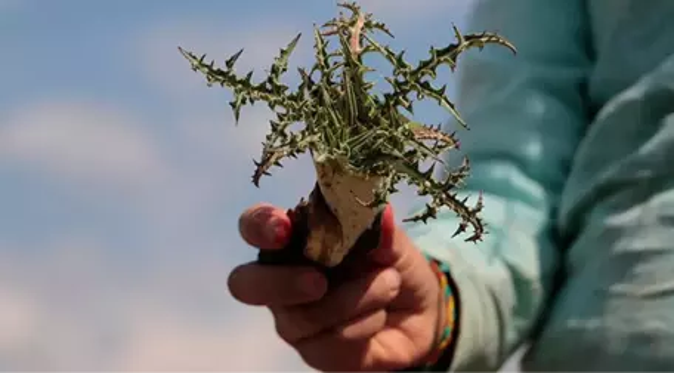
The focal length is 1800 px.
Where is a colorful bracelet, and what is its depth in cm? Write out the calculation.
Location: (448, 313)
Edge pixels: (435, 363), (444, 265)
Span in the image = sqrt((444 - 435)^2 + (363 - 265)^2) = 98 px
Real span: about 5.2 cm
Depth = focal length * real span / span in the image = 1800 * 5.2 / 98 = 95.5 cm
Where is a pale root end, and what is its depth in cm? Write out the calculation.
Location: (342, 210)
Edge pixels: (328, 267), (351, 172)
Span in the image = sqrt((351 - 328)^2 + (267 - 172)^2) = 98 px
Real span: about 3.8 cm
Depth = focal length * real span / span in the image = 1800 * 3.8 / 98 = 69.8 cm
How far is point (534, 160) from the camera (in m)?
1.101
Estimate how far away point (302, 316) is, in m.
0.805
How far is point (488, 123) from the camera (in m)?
1.120
